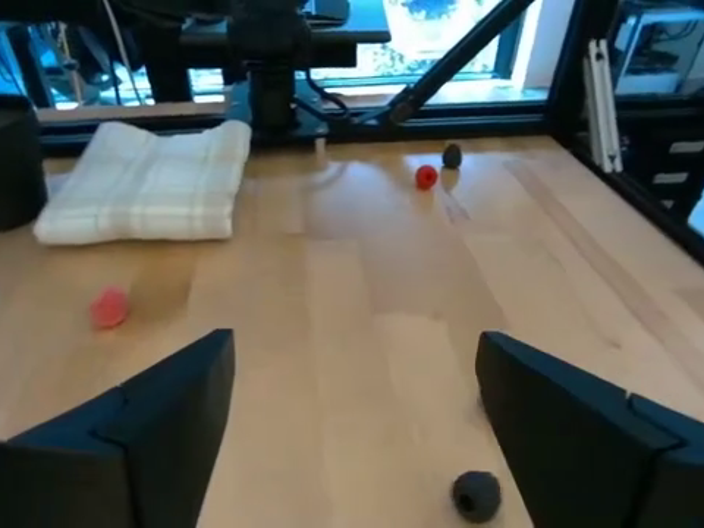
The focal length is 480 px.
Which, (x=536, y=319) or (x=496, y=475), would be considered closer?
(x=496, y=475)

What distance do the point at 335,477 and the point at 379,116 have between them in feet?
1.466

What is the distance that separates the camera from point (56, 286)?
361 mm

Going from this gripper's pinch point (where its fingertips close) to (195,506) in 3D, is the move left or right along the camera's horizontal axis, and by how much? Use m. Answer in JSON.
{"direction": "left", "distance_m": 0.028}

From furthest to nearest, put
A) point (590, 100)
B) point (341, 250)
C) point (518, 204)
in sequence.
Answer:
point (590, 100), point (518, 204), point (341, 250)

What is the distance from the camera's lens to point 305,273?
0.388 m

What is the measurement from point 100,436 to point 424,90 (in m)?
0.568

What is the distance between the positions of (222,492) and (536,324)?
0.242 m

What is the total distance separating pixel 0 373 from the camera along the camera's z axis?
29.2 centimetres

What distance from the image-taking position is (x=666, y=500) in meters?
0.059

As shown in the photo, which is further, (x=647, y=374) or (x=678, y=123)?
(x=678, y=123)

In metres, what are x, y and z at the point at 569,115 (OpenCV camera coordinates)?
(0.269, -0.185, 0.609)

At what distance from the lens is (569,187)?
20.64 inches

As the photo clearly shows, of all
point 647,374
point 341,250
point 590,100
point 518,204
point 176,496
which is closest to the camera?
point 176,496

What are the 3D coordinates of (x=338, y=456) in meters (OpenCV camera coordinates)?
(-0.008, 0.106, 0.259)

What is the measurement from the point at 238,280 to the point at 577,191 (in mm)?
366

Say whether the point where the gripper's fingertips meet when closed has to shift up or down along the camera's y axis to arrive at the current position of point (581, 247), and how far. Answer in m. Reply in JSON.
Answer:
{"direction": "up", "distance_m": 0.035}

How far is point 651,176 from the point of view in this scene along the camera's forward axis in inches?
26.63

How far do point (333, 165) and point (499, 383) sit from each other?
0.469m

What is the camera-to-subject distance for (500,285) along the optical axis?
387 mm

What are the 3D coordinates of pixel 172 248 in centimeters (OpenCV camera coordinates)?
(-15.8, -1.4, 40.7)

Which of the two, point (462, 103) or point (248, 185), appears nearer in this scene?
point (248, 185)

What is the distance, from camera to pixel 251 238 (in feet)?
1.390

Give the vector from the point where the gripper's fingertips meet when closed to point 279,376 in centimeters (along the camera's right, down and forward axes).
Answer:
(-4.9, 5.2, 19.4)

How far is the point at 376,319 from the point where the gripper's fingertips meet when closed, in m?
0.241

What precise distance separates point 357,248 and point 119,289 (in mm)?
199

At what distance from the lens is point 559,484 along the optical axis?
79 millimetres
